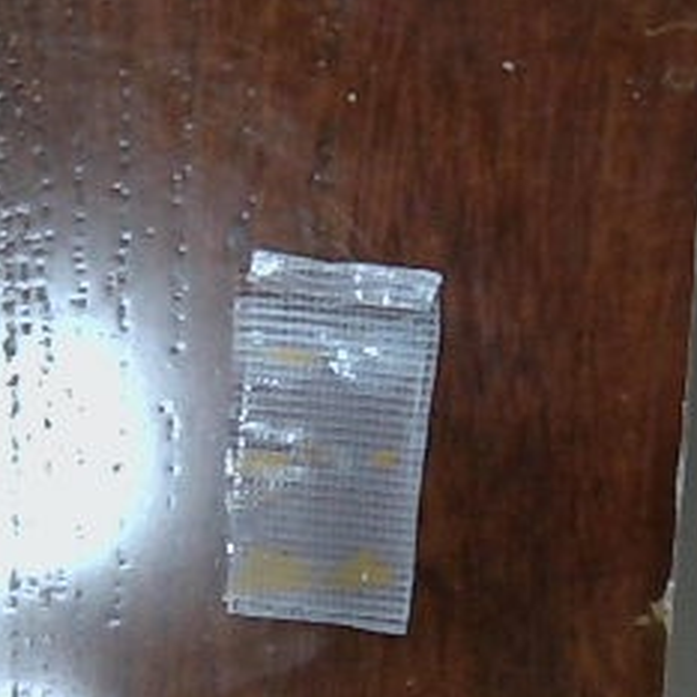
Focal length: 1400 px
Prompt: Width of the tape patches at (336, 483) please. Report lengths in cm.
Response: about 3.2 centimetres

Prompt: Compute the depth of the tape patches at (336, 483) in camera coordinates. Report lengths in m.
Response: about 0.232 metres

